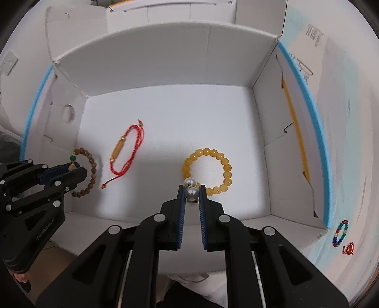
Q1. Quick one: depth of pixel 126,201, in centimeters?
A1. approx. 18.5 centimeters

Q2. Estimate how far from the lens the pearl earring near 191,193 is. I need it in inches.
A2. approx. 4.8 inches

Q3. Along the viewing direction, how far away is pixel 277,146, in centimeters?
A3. approx. 17.0 centimeters

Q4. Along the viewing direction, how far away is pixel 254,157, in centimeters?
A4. approx. 20.3 centimeters

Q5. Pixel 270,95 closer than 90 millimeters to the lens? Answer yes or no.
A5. no

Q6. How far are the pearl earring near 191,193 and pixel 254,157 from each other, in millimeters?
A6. approx. 127 millimeters

